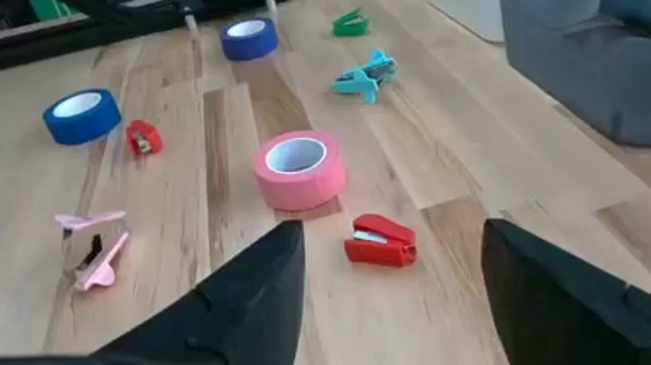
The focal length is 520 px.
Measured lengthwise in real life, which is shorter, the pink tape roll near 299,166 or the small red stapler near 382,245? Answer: small red stapler
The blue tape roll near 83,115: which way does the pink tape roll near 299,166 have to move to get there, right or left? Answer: left
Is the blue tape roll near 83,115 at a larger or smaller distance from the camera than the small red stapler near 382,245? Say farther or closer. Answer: farther
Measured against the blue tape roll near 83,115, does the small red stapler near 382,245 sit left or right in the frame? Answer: right
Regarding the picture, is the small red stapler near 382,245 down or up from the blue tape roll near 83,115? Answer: down
